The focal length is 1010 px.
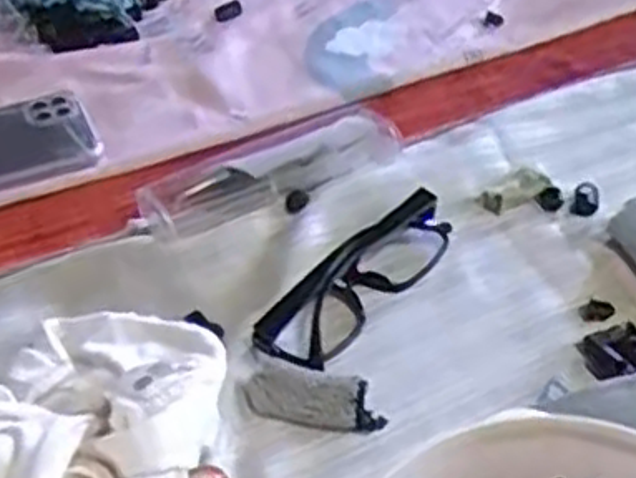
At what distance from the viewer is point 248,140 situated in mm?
653

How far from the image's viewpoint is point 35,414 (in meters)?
0.446

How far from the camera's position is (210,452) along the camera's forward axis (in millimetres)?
455

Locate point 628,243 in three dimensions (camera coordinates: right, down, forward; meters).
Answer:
(0.170, 0.002, 0.543)

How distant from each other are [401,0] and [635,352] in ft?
1.344

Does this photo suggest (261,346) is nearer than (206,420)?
No

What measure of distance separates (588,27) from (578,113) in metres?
0.139

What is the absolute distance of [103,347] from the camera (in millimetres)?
505

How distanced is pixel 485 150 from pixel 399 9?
22.0cm

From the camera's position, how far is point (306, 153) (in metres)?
0.610

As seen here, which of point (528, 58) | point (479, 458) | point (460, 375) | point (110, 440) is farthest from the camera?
point (528, 58)

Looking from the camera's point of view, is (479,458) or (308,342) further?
(308,342)

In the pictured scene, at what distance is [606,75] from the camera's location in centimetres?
69.5

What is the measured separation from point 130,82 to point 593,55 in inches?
13.56

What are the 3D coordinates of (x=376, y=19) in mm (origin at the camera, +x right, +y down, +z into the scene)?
(45, -171, 779)

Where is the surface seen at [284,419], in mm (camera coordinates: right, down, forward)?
(-15, 84, 475)

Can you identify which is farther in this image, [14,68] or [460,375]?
[14,68]

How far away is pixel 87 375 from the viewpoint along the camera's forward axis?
47.7 cm

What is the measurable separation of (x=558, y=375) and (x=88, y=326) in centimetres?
23.6

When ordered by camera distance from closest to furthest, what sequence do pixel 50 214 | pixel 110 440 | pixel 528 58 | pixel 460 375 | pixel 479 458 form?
pixel 479 458
pixel 110 440
pixel 460 375
pixel 50 214
pixel 528 58

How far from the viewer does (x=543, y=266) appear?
0.556 meters

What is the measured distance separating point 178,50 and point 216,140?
0.400 feet

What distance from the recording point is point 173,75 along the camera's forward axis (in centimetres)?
74.6
